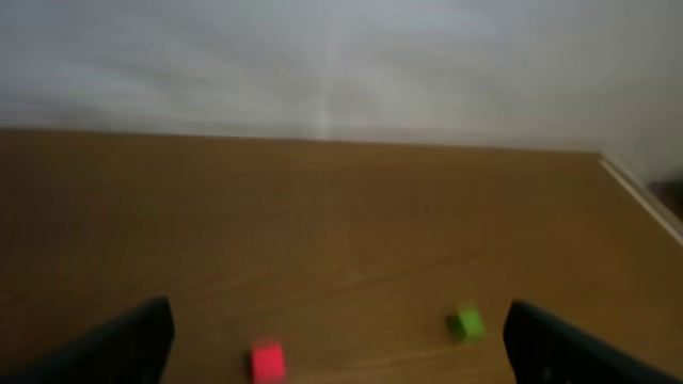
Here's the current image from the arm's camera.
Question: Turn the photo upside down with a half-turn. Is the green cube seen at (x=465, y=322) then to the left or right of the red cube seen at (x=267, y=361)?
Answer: Left.

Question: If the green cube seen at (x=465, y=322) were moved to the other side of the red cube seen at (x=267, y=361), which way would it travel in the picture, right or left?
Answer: Left.

